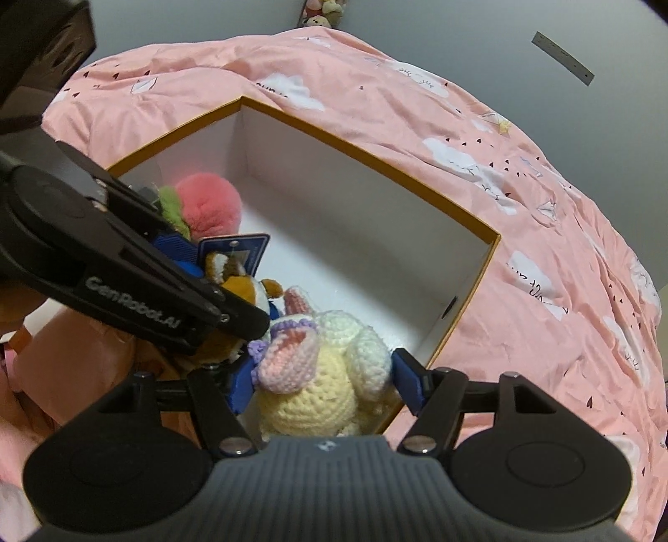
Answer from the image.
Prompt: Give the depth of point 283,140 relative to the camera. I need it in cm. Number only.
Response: 30.0

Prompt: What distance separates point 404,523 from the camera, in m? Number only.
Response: 0.036

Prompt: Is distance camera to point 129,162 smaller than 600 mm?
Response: yes

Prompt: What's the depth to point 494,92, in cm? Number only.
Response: 147.7

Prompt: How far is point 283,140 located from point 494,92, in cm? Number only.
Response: 189.6

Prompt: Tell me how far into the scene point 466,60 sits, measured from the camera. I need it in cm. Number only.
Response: 143.9

